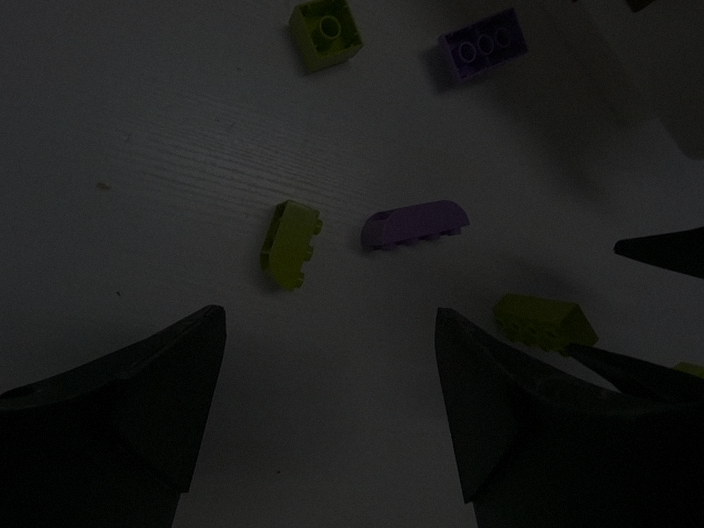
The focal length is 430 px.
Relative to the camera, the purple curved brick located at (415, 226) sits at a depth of 261mm.
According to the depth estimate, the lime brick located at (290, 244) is 236mm from the camera.
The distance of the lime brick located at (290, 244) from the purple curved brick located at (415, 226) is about 77mm.
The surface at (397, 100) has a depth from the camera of 288mm.
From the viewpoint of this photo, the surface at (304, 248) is 238mm away.
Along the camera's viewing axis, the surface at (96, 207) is 229mm out.
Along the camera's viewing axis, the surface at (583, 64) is 341mm out.
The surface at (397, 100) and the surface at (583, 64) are 172mm apart.
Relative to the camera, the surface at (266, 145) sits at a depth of 259mm.
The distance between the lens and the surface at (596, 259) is 358mm.
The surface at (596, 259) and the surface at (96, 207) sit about 368mm from each other.
